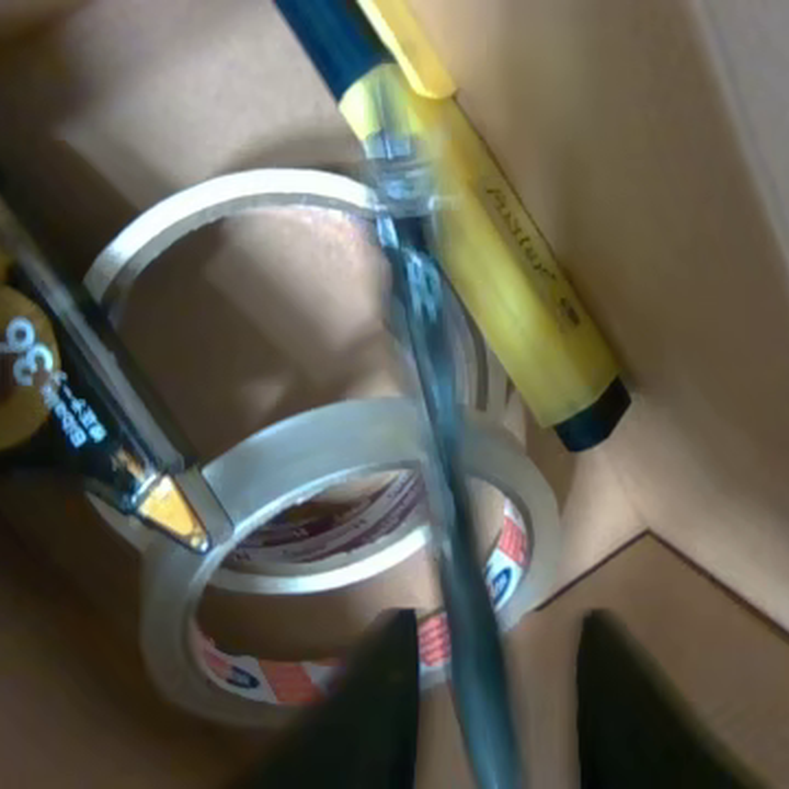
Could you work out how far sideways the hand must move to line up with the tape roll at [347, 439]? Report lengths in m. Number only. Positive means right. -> -0.027
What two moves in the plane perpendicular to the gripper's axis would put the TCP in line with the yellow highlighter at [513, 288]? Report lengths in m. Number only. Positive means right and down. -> 0.005, -0.030
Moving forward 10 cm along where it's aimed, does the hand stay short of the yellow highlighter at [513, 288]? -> no
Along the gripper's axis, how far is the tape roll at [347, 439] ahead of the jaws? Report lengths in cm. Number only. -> 4.7
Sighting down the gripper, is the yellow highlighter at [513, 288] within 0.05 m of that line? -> yes
